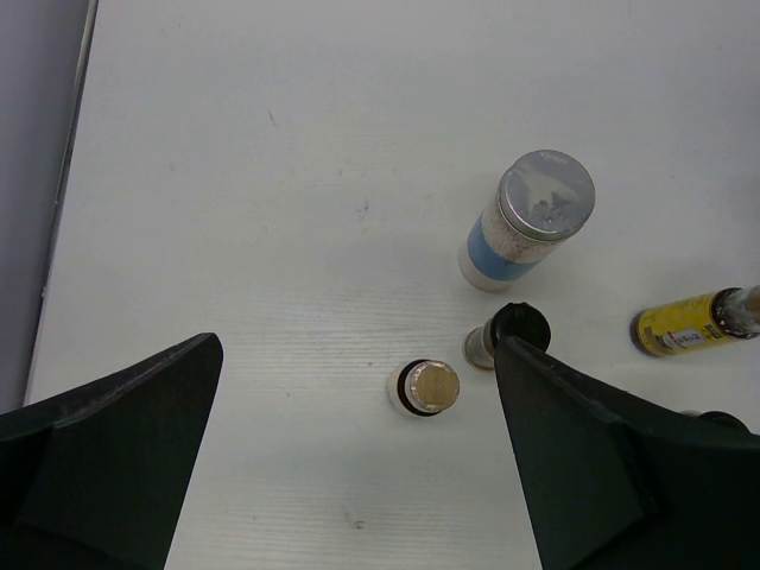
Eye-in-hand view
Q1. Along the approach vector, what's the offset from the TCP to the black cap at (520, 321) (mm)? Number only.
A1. 100

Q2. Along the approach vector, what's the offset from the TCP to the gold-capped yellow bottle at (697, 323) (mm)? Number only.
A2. 111

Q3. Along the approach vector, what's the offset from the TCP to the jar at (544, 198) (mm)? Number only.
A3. 140

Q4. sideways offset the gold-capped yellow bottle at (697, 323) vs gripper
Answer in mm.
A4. 235 right

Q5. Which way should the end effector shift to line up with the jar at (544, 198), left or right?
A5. right

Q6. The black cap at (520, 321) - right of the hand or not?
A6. yes

